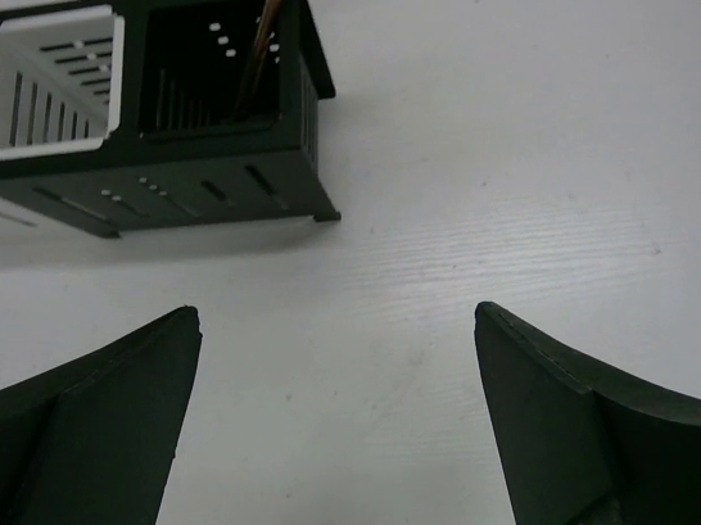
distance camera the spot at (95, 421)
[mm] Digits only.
91

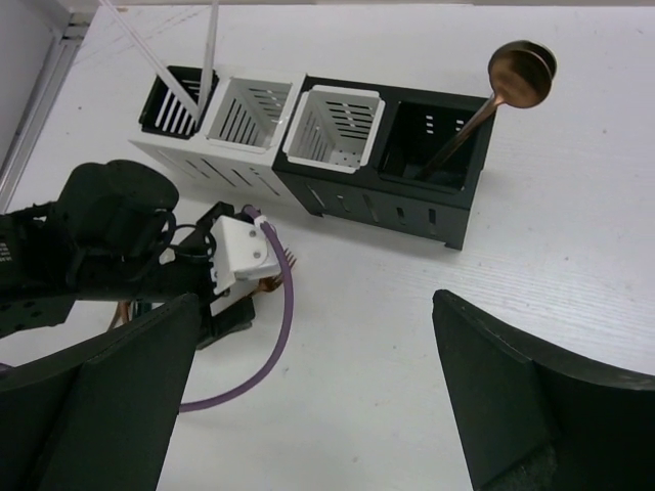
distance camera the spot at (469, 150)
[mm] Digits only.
377

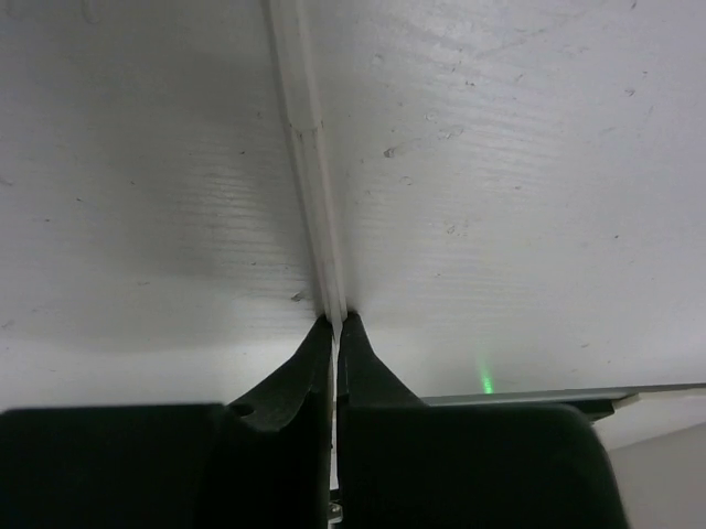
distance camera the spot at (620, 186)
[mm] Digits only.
105

